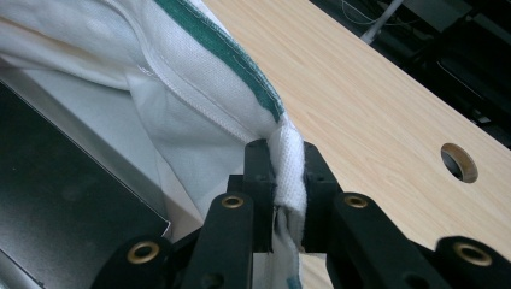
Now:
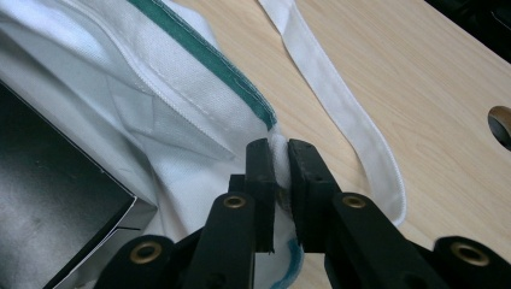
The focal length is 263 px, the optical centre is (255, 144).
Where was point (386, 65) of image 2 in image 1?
[358, 109]
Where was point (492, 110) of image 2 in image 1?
[444, 146]
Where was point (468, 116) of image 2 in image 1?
[425, 151]
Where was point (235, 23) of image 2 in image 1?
hidden
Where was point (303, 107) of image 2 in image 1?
hidden
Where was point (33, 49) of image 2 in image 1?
[56, 94]
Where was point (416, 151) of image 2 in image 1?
[387, 181]
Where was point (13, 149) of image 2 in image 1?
[66, 184]
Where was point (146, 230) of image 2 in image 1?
hidden
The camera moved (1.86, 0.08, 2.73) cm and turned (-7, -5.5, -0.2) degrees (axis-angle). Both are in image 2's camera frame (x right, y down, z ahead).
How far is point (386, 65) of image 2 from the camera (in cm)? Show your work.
Match in image 1: (358, 109)
Lens distortion: small
Corrected for the turn = (358, 109) rotated by (7, 5.5, 0.2) degrees = (392, 74)
Parallax in y = 74 - 65 = 9 px, too small to triangulate
Estimated depth ≈ 24.0 cm
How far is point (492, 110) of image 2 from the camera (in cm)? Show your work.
Match in image 1: (444, 146)
Lens distortion: small
Corrected for the turn = (444, 146) rotated by (7, 5.5, 0.2) degrees = (487, 113)
Parallax in x = 487 - 492 = -5 px, too small to triangulate
Estimated depth ≈ 25.2 cm
